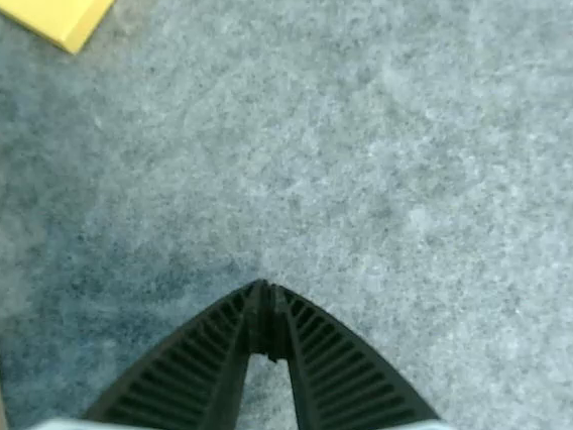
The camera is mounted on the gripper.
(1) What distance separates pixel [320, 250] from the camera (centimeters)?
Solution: That's 13.7 centimeters.
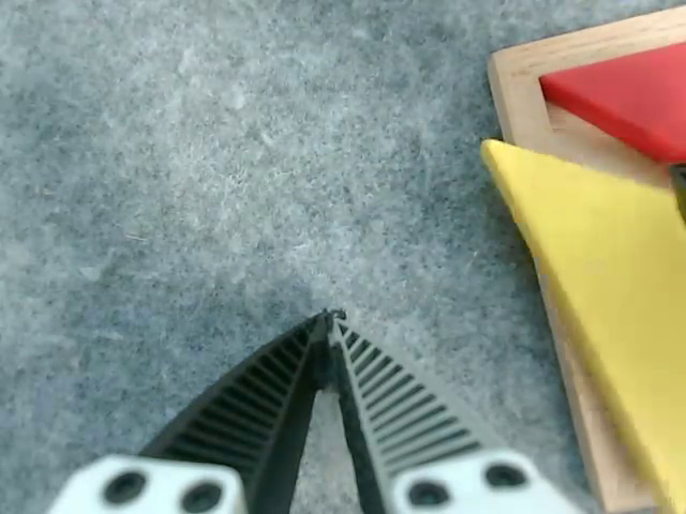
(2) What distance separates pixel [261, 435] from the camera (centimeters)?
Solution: That's 8.3 centimeters.
